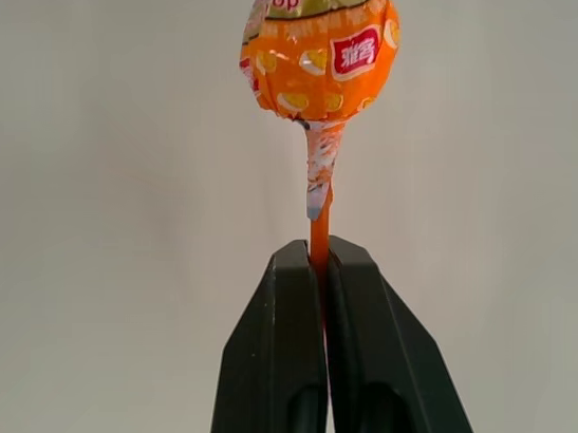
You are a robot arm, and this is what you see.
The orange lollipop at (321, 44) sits 7.5 cm from the camera.
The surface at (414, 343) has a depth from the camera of 6.4 cm.
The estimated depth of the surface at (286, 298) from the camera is 7.0 cm.
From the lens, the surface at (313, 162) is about 8.7 cm away.
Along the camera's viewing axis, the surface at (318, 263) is 8.4 cm out.
